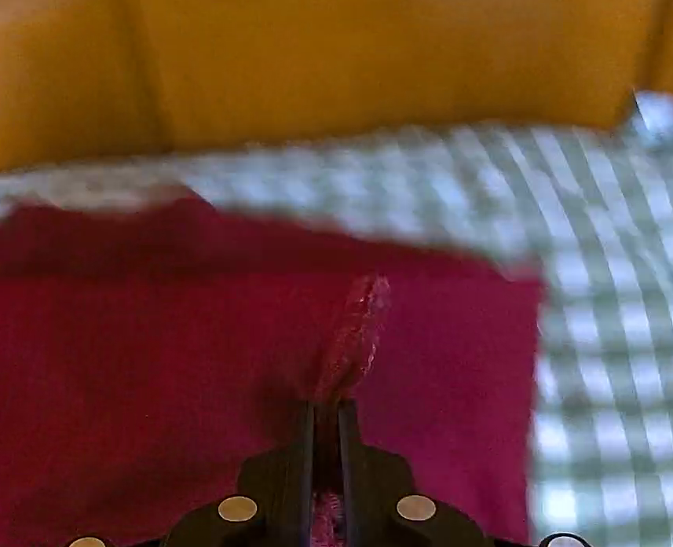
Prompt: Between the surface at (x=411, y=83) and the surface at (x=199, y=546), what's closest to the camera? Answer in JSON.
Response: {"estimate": "surface at (x=199, y=546)"}

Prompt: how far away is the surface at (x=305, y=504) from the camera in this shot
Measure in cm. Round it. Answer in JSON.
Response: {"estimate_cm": 8}

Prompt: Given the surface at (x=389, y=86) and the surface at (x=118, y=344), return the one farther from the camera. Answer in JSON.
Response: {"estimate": "surface at (x=389, y=86)"}

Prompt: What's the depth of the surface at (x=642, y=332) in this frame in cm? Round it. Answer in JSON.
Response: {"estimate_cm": 19}

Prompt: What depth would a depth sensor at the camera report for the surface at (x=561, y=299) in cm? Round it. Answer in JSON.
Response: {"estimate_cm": 21}

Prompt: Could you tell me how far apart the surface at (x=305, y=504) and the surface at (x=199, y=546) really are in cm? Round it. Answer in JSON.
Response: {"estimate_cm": 2}

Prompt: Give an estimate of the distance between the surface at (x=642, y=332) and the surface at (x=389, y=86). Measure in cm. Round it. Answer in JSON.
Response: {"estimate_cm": 23}

